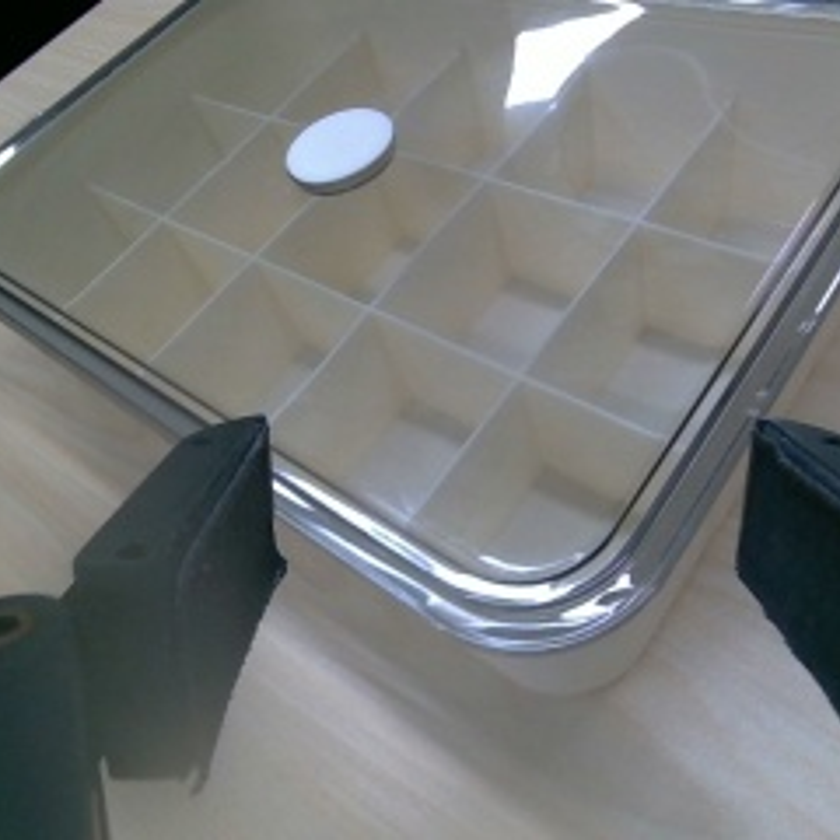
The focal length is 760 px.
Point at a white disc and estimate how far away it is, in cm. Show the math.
Pixel: (337, 148)
Edges: (290, 176), (393, 125)
Size in the image = sqrt((393 - 290)^2 + (176 - 125)^2) = 115 px
Actual size: about 3.5 cm
Distance from the camera = focal length * actual size / size in the image = 760 * 3.5 / 115 = 23.1 cm
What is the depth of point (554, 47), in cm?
27.8
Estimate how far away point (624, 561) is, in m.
0.136
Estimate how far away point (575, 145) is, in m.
0.283
